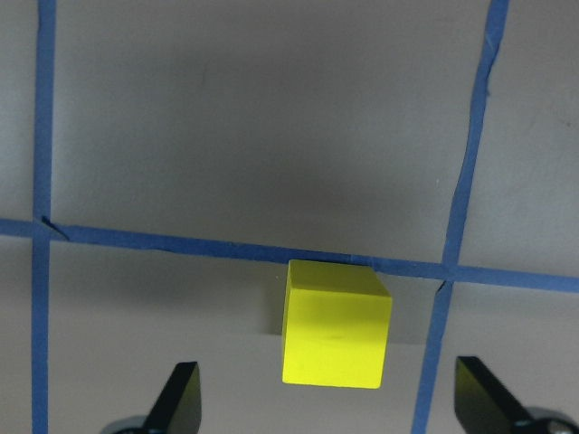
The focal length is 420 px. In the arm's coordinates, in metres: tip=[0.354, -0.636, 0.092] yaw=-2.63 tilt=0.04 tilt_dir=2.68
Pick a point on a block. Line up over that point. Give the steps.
Block: at (338, 305)
Where the gripper would land: (316, 325)
Error right in the picture: about 0.011 m
Error up in the picture: about 0.009 m
Picture right, in the arm's axes = (cos(yaw), sin(yaw)) = (cos(-2.63), sin(-2.63)) = (-0.872, -0.490)
Picture up, in the arm's axes = (-sin(yaw), cos(yaw)) = (0.490, -0.872)
Move = error right * picture right + error up * picture up = 0.011 * (-0.872, -0.490) + 0.009 * (0.490, -0.872) = (-0.005, -0.013) m
New position = tip + move = (0.354, -0.636) + (-0.005, -0.013) = (0.349, -0.649) m
Distance to move = sqrt((-0.005)^2 + (-0.013)^2) = 0.014 m
Lined up before the move (within 0.02 m)? 0.014 < 0.02, so yes
